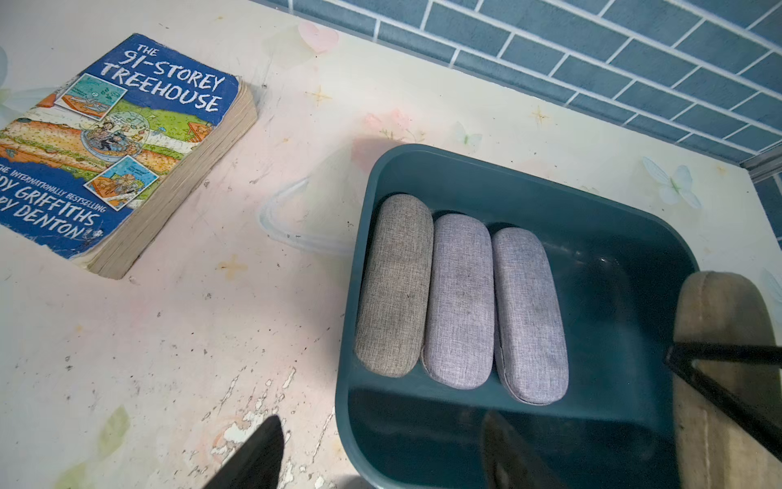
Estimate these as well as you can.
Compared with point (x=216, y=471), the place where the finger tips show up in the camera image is higher.
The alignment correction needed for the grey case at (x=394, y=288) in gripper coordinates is 0.9 centimeters right and 4.1 centimeters down.
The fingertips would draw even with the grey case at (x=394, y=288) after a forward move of 13.7 centimeters.
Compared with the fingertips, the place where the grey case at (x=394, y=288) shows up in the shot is higher.
